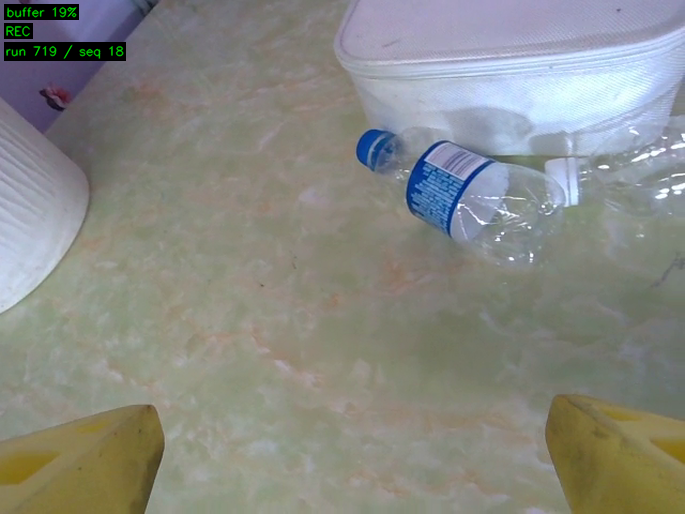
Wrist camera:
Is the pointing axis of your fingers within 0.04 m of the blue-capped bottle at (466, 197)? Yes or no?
no
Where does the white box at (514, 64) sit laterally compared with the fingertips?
I need to move sideways to line up with the white box at (514, 64), and the move is 0.098 m to the right.
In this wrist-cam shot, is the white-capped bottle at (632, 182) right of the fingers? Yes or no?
yes
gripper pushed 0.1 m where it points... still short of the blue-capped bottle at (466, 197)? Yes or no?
yes
